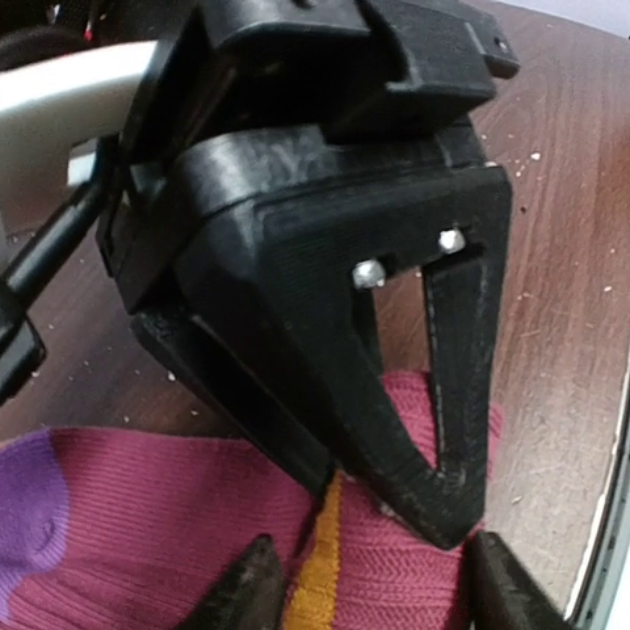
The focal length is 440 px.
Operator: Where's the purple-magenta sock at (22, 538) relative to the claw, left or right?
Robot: Left
